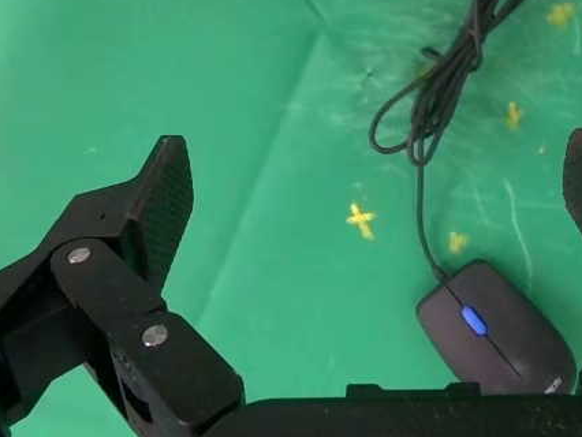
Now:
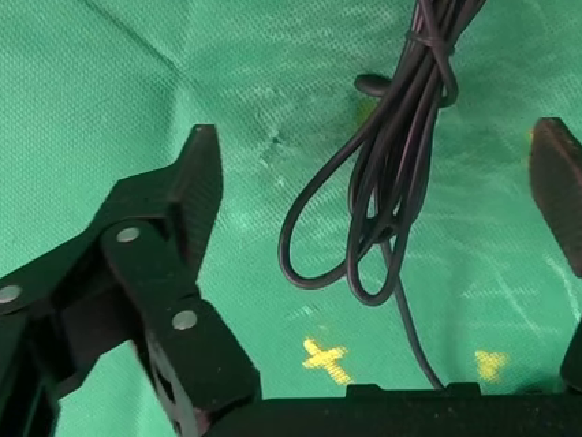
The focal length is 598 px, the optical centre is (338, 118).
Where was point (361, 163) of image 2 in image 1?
[417, 100]
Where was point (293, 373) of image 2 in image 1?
[337, 226]
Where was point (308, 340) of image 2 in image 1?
[353, 204]
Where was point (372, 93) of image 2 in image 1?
[429, 58]
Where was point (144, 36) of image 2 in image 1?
out of view
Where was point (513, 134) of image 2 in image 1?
[499, 100]
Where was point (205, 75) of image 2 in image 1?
[338, 29]
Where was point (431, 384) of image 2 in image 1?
[420, 248]
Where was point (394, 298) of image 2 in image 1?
[411, 187]
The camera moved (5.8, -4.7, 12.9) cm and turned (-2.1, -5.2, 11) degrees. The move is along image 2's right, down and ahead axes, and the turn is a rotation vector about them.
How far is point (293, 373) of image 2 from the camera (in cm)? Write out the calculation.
In image 1: (337, 226)
Lens distortion: small
Corrected for the turn = (337, 226) rotated by (2.1, 5.2, -11) degrees = (410, 197)
Parallax in y = 197 - 373 = -176 px
Pixels from centre = 197 - 118 = 79 px
Depth = (focal length · move down - pixels from centre · move ahead) / parallax = (598 · (-4.7) - 79 · 12.9) / (-176) = (-2810.6 - 1019.1) / (-176) = -3829.7 / (-176) = 21.8 cm
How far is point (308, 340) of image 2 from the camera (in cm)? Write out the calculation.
In image 1: (353, 204)
Lens distortion: small
Corrected for the turn = (353, 204) rotated by (2.1, 5.2, -11) degrees = (421, 173)
Parallax in y = 173 - 340 = -167 px
Pixels from centre = 173 - 118 = 55 px
Depth = (focal length · move down - pixels from centre · move ahead) / parallax = (598 · (-4.7) - 55 · 12.9) / (-167) = (-2810.6 - 709.5) / (-167) = -3520.1 / (-167) = 21.1 cm
